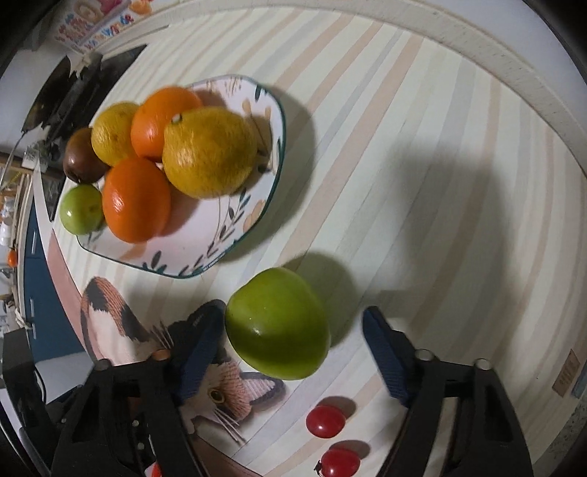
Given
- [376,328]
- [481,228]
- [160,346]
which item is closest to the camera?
[376,328]

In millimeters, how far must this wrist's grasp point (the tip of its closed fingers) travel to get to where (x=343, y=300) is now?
32

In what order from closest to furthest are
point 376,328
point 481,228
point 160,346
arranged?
1. point 376,328
2. point 481,228
3. point 160,346

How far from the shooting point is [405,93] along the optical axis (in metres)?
0.131

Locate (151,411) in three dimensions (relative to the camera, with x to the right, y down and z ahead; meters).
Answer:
(-0.042, 0.048, 0.045)

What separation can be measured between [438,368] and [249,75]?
0.248m

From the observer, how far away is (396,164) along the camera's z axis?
132 mm

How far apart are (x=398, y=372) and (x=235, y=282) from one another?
0.117 m

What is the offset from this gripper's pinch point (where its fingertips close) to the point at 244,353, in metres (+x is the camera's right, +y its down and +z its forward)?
(-0.025, 0.015, -0.027)

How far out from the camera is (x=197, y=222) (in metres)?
0.152

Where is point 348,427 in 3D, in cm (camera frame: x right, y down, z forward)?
(4.2, 13.3, 12.7)

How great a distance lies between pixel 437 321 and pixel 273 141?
0.155 metres

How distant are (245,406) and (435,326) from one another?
15.2 centimetres

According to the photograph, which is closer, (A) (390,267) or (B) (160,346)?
(A) (390,267)

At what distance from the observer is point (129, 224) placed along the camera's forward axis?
12.0 cm

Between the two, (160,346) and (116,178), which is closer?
(116,178)

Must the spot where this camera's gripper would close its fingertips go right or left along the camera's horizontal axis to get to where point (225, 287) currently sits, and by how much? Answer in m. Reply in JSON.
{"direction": "left", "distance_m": 0.048}

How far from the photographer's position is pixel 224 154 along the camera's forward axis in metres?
0.105

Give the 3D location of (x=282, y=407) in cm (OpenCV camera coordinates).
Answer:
(-0.7, 11.8, 13.9)

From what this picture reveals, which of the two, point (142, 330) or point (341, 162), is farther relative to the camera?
point (142, 330)

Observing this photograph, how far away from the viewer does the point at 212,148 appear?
0.100m

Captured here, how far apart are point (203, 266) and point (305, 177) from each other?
3.41 inches

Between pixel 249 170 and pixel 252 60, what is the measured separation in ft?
0.487

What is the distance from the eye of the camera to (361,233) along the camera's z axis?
0.444 feet

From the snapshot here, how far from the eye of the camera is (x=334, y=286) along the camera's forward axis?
13.7 cm

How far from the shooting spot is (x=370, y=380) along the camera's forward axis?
0.128 metres

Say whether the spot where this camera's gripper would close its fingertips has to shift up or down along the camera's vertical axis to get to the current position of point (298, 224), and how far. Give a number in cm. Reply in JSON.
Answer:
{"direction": "up", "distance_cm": 5.3}
